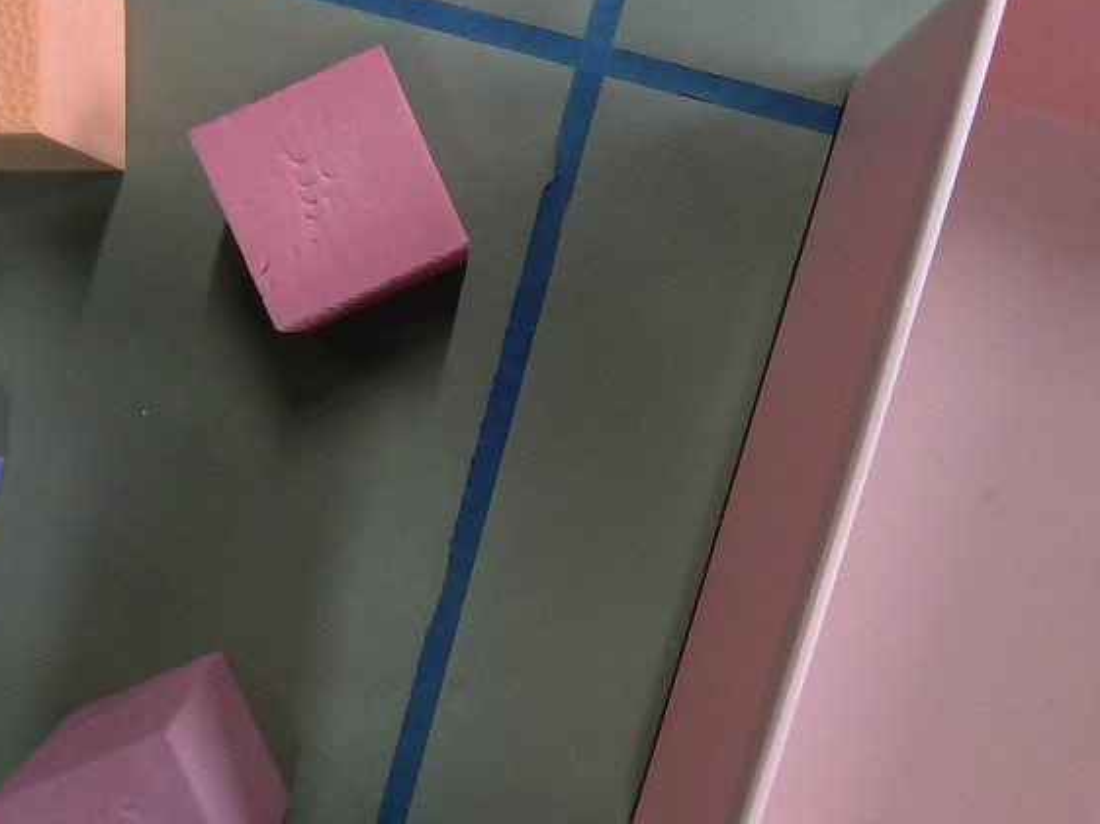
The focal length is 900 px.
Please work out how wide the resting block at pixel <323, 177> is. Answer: The resting block at pixel <323, 177>: about 5.6 centimeters.
